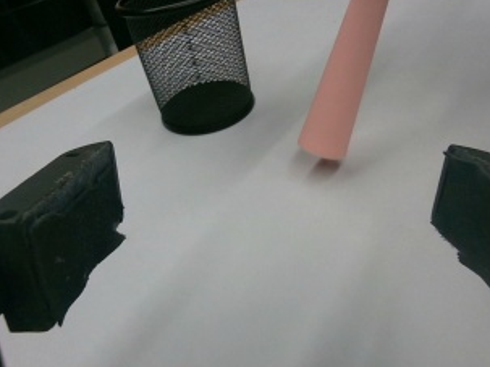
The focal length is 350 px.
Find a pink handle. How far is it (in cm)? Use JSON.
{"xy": [346, 76], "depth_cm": 20.3}
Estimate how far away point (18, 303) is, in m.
0.065
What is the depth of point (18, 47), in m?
1.484
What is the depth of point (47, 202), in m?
0.067
